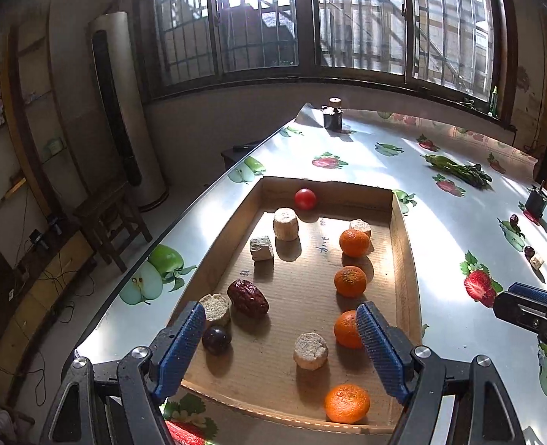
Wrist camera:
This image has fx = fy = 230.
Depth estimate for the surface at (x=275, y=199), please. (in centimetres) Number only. 36.3
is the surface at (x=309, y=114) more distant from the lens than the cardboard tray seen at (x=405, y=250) Yes.
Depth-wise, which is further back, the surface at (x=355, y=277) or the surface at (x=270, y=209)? surface at (x=270, y=209)
